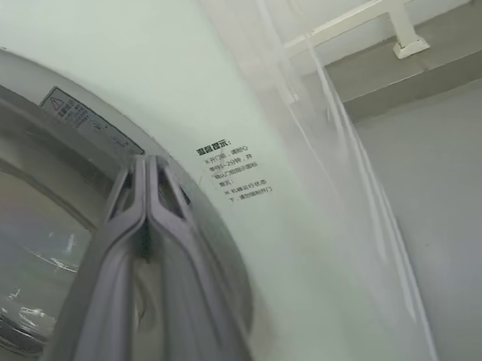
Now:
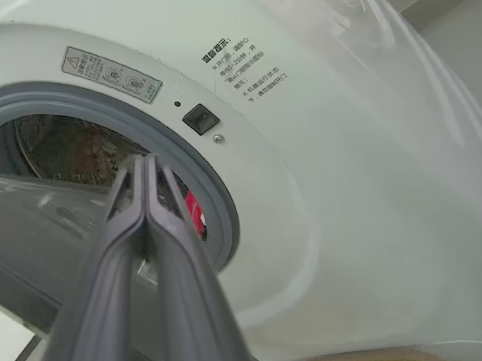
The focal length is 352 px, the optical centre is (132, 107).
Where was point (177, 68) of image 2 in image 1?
[166, 149]
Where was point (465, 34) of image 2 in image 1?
[388, 138]
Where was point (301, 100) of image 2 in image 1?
[277, 213]
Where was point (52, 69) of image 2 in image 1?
hidden
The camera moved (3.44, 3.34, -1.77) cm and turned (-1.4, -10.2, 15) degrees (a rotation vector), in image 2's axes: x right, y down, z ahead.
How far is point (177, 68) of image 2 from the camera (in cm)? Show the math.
Match in image 1: (166, 149)
Lens distortion: small
With the camera's turn undone = (166, 149) rotated by (1.4, 10.2, -15) degrees = (239, 123)
Disparity in x = 239 - 177 = 62 px
Pixels from centre = 239 - 132 = 107 px
Depth = (focal length * move right - pixels from centre * move ahead) / disparity = (352 * 3.44 - 107 * (-1.77)) / 62 = (1210.88 - (-189.39)) / 62 = 1400.27 / 62 = 22.6 cm
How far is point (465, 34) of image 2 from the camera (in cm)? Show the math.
Match in image 1: (388, 138)
Lens distortion: too large to triangulate
Depth by eye: about 71.1 cm
